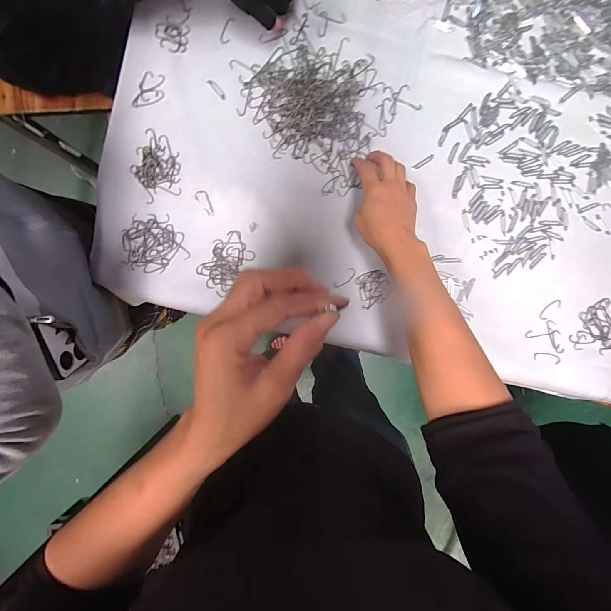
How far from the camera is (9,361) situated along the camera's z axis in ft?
0.72

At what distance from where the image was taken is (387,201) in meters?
0.36

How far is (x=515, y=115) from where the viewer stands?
44.3 centimetres

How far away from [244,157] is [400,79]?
0.24 metres

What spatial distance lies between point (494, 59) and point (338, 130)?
0.773 feet

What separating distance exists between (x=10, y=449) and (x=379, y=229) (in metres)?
0.37

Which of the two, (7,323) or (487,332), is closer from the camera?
(7,323)

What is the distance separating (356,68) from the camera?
436mm

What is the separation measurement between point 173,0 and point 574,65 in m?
0.56

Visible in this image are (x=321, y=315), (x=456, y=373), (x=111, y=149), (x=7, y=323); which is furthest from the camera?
(x=111, y=149)

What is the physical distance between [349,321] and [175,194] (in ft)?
1.00

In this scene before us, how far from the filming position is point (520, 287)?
1.494ft

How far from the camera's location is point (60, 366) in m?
0.36

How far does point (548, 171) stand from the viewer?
0.45 metres

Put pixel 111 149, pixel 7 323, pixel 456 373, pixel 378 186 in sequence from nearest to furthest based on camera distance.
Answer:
pixel 7 323, pixel 456 373, pixel 378 186, pixel 111 149

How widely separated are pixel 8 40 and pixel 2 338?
1.769 feet

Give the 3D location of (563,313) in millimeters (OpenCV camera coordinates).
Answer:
(373, 12, 455)

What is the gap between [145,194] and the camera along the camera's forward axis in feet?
1.45

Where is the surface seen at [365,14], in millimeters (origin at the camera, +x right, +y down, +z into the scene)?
(82, -399, 431)

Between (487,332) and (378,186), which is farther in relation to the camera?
(487,332)

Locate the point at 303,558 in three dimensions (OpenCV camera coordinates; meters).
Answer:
(-0.002, 0.257, 0.319)

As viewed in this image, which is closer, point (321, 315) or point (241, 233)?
point (321, 315)

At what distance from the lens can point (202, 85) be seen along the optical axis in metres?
0.44
